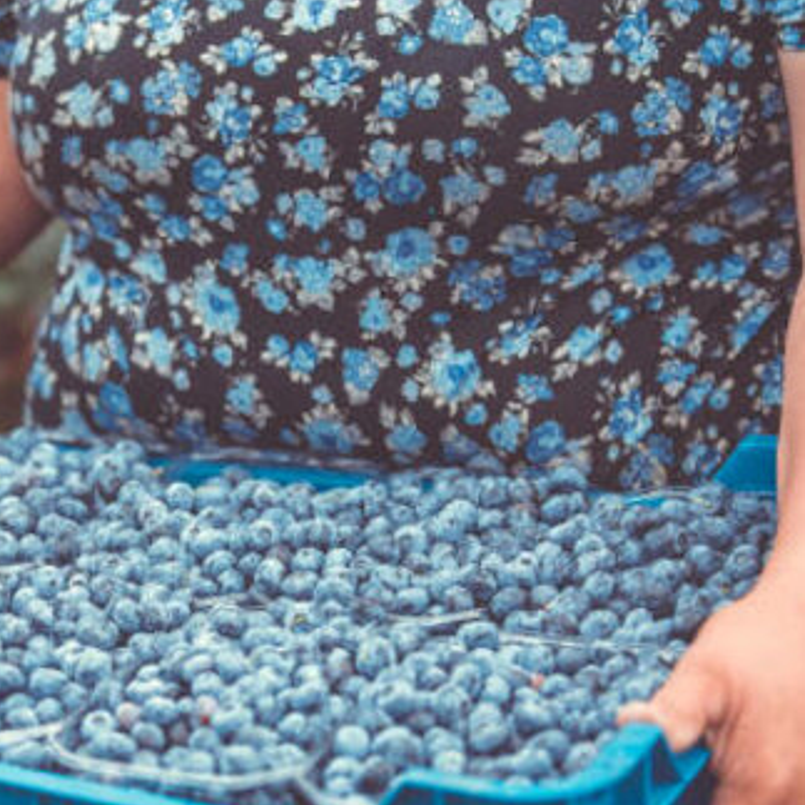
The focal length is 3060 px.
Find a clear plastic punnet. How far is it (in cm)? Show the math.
Location: (477, 716)
Endpoints: (297, 786), (676, 651)
Apparent size = sqrt((676 - 297)^2 + (786 - 651)^2) = 402 px
Real size ≈ 17.5 cm
Depth = focal length * real size / apparent size = 3060 * 17.5 / 402 = 133.2 cm
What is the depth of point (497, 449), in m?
1.623
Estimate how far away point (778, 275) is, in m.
1.607
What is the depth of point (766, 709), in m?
1.303
